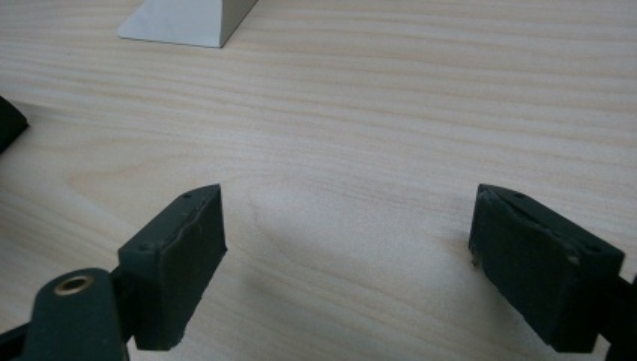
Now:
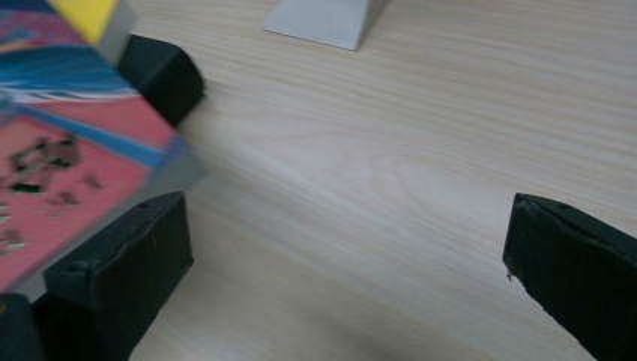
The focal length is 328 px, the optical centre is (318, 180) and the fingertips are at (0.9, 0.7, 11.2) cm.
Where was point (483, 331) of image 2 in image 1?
out of view
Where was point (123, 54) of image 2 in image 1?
out of view
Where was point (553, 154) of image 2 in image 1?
[461, 148]
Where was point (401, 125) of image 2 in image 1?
[266, 134]
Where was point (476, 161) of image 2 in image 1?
[359, 171]
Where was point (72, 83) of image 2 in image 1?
out of view
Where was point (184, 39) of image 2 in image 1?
[22, 60]
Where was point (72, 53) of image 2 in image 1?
out of view
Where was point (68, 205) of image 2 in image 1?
out of view
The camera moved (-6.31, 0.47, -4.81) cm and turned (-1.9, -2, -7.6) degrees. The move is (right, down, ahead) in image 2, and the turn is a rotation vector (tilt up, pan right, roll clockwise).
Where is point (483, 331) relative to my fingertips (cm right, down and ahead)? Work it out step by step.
Same point in image 1: out of view, so can't triangulate
Depth by eye ≈ 13.0 cm
Right of the camera = (x - centre x) * depth / focal length = (483 - 318) * 13.0 / 328 = 6.5 cm
Down from the camera = (y - centre y) * depth / focal length = (331 - 180) * 13.0 / 328 = 6.0 cm
From the fingertips = (right, down, depth) - fingertips = (6.5, 6.0, 13.0) - (0.9, 0.7, 11.2) = (5.6, 5.3, 1.8) cm
Between the fingers? no
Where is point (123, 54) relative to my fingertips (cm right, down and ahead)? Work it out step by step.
Same point in image 1: out of view, so can't triangulate
Depth by eye ≈ 19.4 cm
Right of the camera = (x - centre x) * depth / focal length = (123 - 318) * 19.4 / 328 = -11.5 cm
Down from the camera = (y - centre y) * depth / focal length = (54 - 180) * 19.4 / 328 = -7.5 cm
From the fingertips = (right, down, depth) - fingertips = (-11.5, -7.5, 19.4) - (0.9, 0.7, 11.2) = (-12.4, -8.2, 8.2) cm
Between the fingers? no
